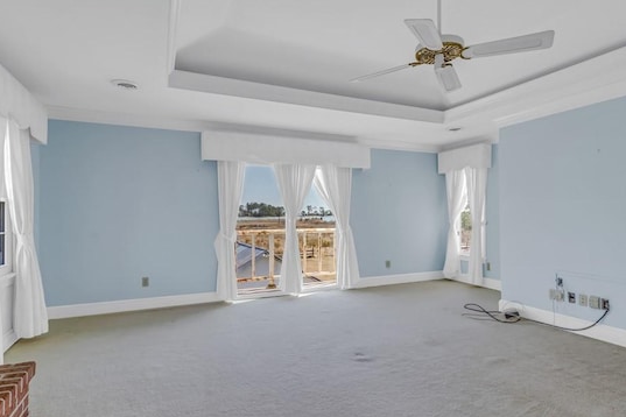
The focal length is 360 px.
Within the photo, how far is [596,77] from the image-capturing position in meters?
3.27

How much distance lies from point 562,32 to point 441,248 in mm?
3907

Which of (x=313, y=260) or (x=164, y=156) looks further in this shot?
(x=313, y=260)

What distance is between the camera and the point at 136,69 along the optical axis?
2.99 meters

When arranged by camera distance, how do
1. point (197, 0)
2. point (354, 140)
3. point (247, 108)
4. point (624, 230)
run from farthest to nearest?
point (354, 140), point (247, 108), point (624, 230), point (197, 0)

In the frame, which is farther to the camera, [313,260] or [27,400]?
[313,260]

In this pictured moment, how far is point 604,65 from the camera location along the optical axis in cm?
310

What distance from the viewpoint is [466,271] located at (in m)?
5.94

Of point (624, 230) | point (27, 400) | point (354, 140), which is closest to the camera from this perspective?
point (27, 400)

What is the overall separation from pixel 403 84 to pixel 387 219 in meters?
2.32

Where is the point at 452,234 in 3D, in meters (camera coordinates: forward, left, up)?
(6.07, -2.34, -0.44)

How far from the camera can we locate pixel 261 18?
2.93m

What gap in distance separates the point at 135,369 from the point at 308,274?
3597 millimetres

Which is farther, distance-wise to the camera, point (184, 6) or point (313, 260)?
point (313, 260)

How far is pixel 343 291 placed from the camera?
5.27 meters

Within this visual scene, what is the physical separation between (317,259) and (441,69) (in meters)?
4.15

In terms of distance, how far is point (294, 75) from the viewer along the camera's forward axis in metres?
3.77

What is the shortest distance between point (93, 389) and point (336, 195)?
3841 millimetres

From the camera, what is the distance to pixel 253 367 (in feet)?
8.98

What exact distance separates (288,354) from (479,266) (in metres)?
3.80

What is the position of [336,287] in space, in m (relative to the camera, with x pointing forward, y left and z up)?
(5.44, -0.35, -1.19)

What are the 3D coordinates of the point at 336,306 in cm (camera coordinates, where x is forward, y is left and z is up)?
(446, -29, -122)

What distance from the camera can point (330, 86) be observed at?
4036mm
